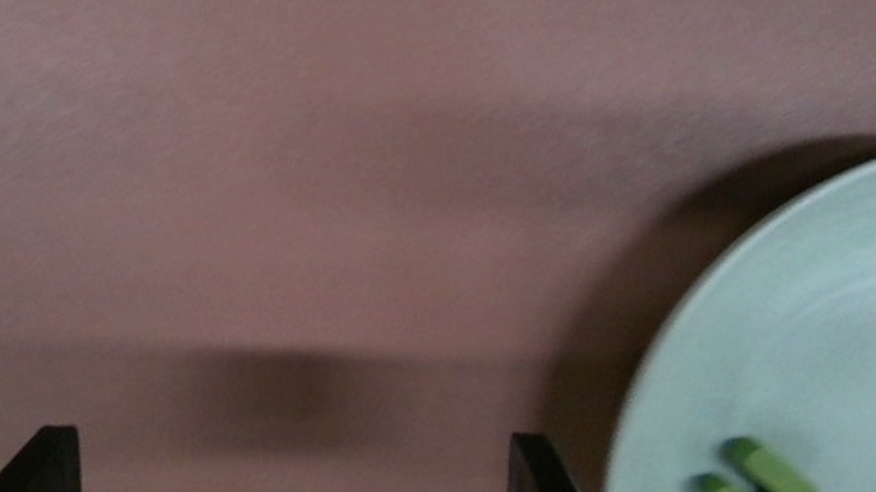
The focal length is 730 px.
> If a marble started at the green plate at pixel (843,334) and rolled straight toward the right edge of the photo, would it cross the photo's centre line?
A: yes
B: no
B
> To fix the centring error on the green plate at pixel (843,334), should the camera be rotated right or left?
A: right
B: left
A
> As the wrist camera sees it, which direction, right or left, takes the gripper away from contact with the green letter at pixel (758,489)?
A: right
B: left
B
